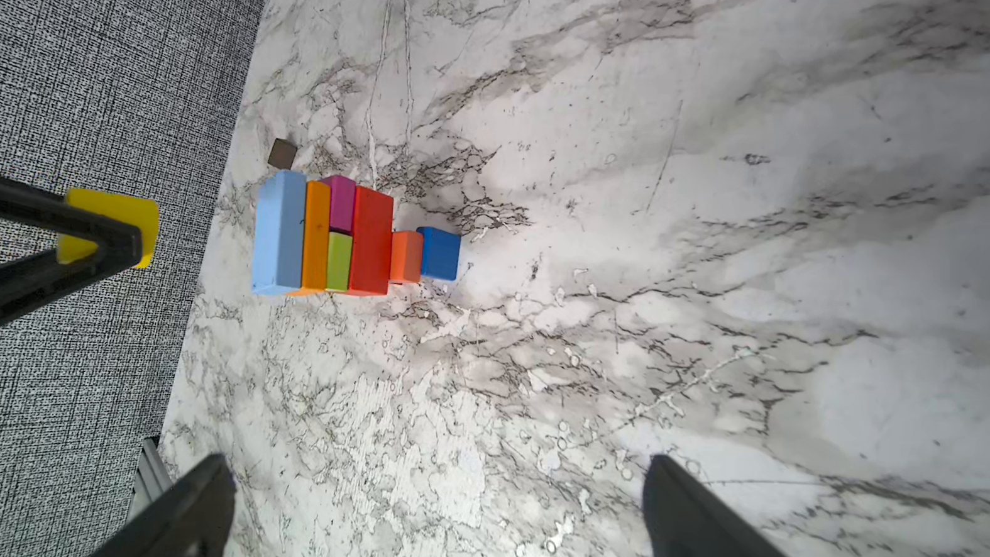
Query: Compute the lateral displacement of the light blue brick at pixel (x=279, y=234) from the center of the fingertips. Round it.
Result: 0.08m to the left.
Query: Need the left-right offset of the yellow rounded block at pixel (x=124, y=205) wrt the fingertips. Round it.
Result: 0.14m to the left.
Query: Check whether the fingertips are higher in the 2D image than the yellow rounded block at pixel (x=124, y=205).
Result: No.
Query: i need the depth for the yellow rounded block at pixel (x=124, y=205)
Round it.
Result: 0.18m.
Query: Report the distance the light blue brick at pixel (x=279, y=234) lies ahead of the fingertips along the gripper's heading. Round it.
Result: 0.14m.
